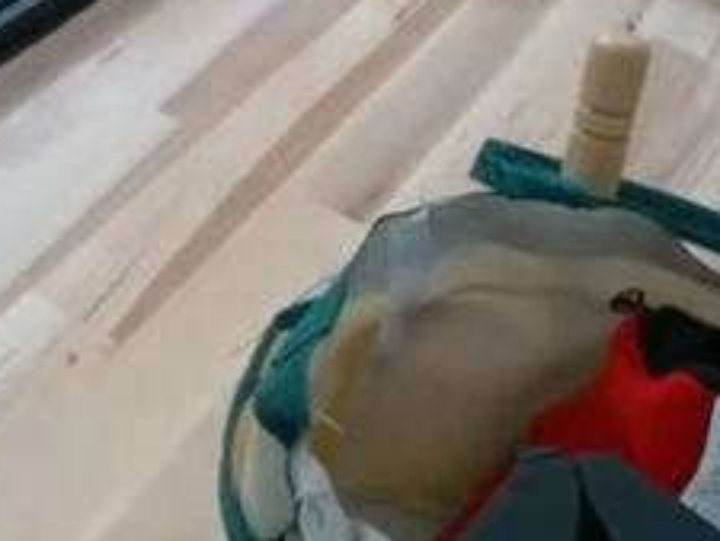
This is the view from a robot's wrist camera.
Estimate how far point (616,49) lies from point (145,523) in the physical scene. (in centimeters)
23
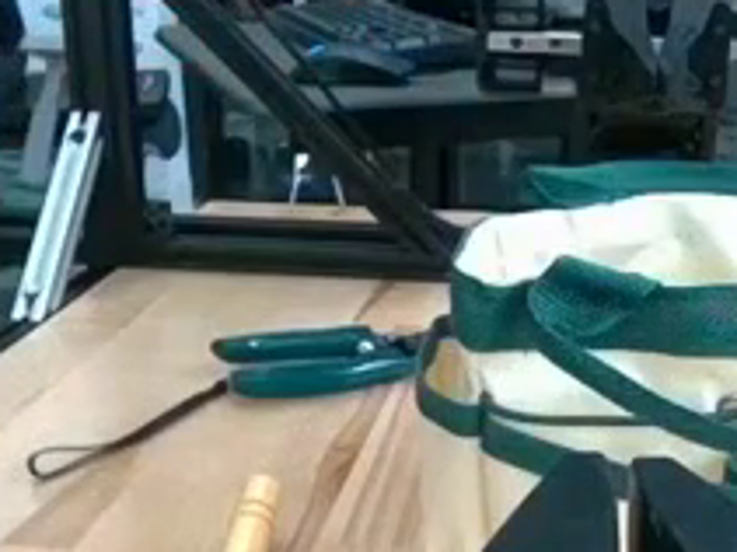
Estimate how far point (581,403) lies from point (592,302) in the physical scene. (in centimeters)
3
